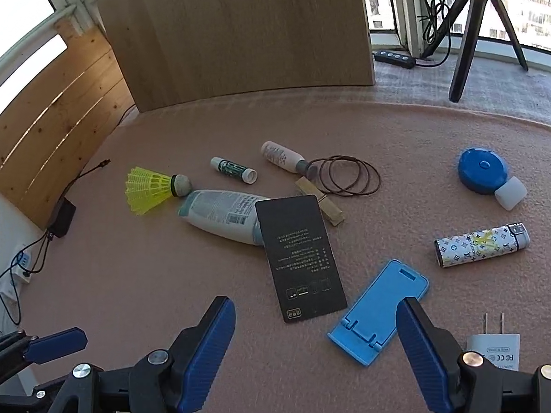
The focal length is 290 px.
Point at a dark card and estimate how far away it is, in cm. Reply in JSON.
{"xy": [308, 288], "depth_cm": 21.0}
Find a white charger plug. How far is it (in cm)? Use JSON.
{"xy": [501, 349], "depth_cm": 13.7}
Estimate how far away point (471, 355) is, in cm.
7.2
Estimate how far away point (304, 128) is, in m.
0.332
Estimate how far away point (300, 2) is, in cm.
29.0
